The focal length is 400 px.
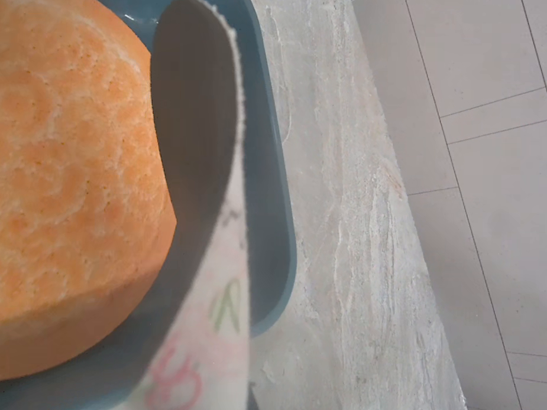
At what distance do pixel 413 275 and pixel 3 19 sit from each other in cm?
52.1

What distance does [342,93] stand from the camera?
48.9 cm

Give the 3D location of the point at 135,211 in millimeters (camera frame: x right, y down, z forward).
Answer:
(-95, 4, 262)

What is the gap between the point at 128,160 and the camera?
10.22 inches

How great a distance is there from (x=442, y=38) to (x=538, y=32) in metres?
0.103

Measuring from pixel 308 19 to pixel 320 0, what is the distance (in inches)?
1.67

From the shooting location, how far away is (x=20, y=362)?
0.675 ft

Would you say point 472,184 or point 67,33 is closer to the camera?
point 67,33

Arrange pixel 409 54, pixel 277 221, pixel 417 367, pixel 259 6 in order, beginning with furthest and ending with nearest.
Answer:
pixel 409 54, pixel 417 367, pixel 259 6, pixel 277 221

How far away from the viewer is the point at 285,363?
1.213 ft

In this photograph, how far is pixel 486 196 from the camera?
58.4 cm

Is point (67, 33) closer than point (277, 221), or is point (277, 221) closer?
point (67, 33)

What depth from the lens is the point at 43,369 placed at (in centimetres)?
21.4

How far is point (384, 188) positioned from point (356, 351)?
192mm

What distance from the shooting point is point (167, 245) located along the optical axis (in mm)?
281

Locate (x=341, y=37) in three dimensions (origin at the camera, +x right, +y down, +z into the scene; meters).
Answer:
(0.085, -0.203, 0.505)

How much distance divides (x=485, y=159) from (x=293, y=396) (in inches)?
15.66

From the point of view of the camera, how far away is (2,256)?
0.202 meters

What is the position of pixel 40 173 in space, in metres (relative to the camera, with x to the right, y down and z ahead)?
(-0.136, -0.017, 0.216)

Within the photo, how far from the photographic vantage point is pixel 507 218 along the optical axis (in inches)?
22.81

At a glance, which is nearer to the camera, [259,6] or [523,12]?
[259,6]

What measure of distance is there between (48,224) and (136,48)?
5.07 inches

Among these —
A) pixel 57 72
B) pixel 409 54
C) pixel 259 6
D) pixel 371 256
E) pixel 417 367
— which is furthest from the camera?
pixel 409 54
